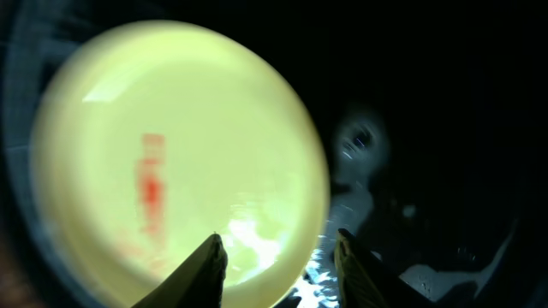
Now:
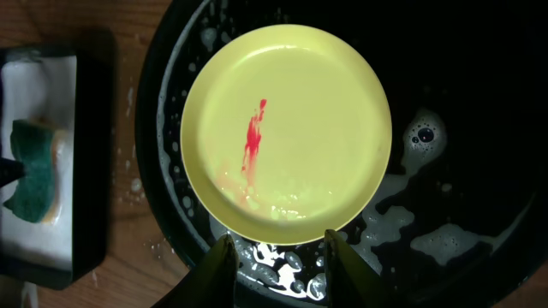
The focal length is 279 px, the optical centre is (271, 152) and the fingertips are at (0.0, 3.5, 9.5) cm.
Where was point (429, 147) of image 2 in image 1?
[368, 154]
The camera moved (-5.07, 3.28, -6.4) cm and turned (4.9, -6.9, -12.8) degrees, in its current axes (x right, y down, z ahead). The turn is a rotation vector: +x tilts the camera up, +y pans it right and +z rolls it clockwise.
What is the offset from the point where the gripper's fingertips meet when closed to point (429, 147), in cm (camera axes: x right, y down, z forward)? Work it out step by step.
Same point in image 1: (368, 154)
Lens distortion: small
Corrected for the turn = (368, 154) rotated by (-4.9, 6.9, 12.8) degrees = (402, 205)
Parallax in y = 205 - 147 = 58 px
Pixels from centre = 205 - 152 = 53 px
Depth = (focal length * move down - pixels from centre * move ahead) / parallax = (279 * 3.28 - 53 * (-6.4)) / 58 = (915.12 - (-339.2)) / 58 = 1254.32 / 58 = 21.6 cm
Right of the camera: about 12.4 cm
Down from the camera: about -0.4 cm
From the fingertips = (right, down, depth) - fingertips = (12.4, -0.4, 21.6) - (0.0, 3.5, 9.5) = (12.4, -3.9, 12.1) cm
Between the fingers? no
